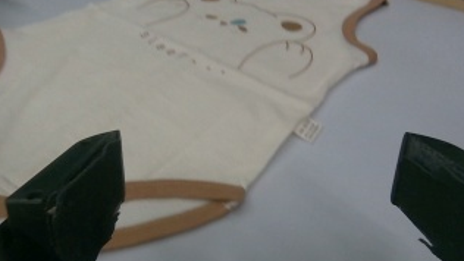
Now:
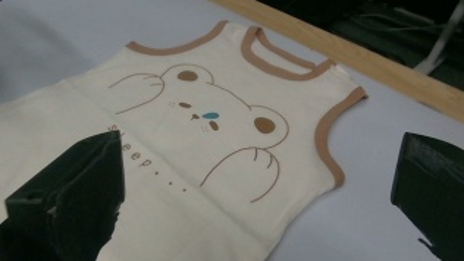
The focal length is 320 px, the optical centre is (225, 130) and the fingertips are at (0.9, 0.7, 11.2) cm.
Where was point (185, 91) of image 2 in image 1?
[210, 8]
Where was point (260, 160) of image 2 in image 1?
[292, 49]
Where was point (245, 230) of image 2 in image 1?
[288, 94]
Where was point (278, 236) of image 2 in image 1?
[321, 96]
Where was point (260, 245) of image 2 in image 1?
[305, 103]
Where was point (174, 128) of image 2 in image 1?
[204, 32]
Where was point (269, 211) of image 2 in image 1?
[308, 81]
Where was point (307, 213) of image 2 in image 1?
[346, 81]
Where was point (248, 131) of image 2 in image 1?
[277, 30]
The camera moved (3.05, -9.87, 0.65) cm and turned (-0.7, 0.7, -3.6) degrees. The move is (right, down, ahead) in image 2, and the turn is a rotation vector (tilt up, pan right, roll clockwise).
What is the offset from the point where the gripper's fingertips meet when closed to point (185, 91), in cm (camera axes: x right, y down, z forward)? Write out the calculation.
In image 1: (210, 8)
Lens distortion: small
Without the rotation = (210, 8) rotated by (0.7, -0.7, 3.6) degrees = (214, 3)
Disparity in y = 3 - 91 = -88 px
Pixels from centre = 3 - 130 = -127 px
Depth = (focal length * move down - pixels from centre * move ahead) / disparity = (320 * (-9.87) - (-127) * 0.65) / (-88) = (-3158.4 - (-82.55)) / (-88) = -3075.85 / (-88) = 35.0 cm
Right of the camera = (x - centre x) * depth / focal length = (185 - 225) * 35.0 / 320 = -4.4 cm
Down from the camera = (y - centre y) * depth / focal length = (91 - 130) * 35.0 / 320 = -4.3 cm
From the fingertips = (right, down, depth) - fingertips = (-4.4, -4.3, 35.0) - (0.9, 0.7, 11.2) = (-5.3, -5.0, 23.8) cm
Between the fingers? no
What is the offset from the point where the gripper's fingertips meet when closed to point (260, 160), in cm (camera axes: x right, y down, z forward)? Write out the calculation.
In image 1: (292, 49)
Lens distortion: small
Without the rotation = (292, 49) rotated by (0.7, -0.7, 3.6) degrees = (293, 49)
Disparity in y = 49 - 160 = -111 px
Pixels from centre = 49 - 130 = -81 px
Depth = (focal length * move down - pixels from centre * move ahead) / disparity = (320 * (-9.87) - (-81) * 0.65) / (-111) = (-3158.4 - (-52.65)) / (-111) = -3105.75 / (-111) = 28.0 cm
Right of the camera = (x - centre x) * depth / focal length = (260 - 225) * 28.0 / 320 = 3.1 cm
Down from the camera = (y - centre y) * depth / focal length = (160 - 130) * 28.0 / 320 = 2.6 cm
From the fingertips = (right, down, depth) - fingertips = (3.1, 2.6, 28.0) - (0.9, 0.7, 11.2) = (2.2, 1.9, 16.8) cm
Between the fingers? no
